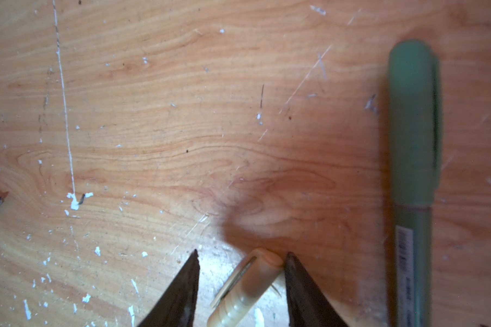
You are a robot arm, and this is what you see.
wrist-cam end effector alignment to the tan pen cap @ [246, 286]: 0.1cm right / 1.0cm down.
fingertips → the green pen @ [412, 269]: 7.0cm.
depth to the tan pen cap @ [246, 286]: 9.5cm.
